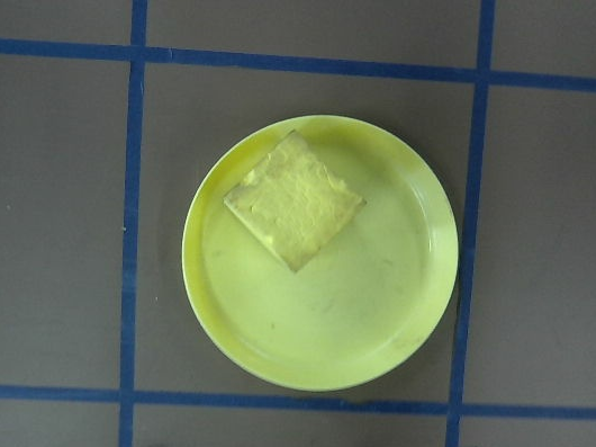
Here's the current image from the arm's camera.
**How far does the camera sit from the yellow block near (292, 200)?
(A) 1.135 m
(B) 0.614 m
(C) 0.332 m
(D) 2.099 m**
(C)

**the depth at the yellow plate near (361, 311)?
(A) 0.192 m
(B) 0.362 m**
(B)

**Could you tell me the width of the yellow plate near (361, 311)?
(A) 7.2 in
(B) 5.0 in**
(A)

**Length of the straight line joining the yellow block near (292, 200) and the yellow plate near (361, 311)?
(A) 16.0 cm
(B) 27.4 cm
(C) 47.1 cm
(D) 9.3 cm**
(D)

